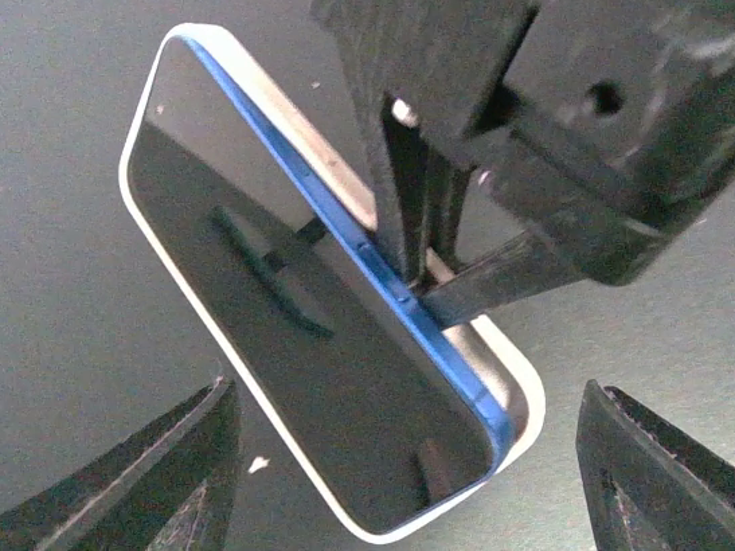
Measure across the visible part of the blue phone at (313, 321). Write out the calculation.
Actual size ≈ 14.8 cm
Edges: (144, 98), (450, 502)
Apparent size = √((450 - 144)² + (502 - 98)²) = 507 px
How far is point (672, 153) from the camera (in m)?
0.04
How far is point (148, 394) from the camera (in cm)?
18.9
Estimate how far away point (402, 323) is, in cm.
12.3
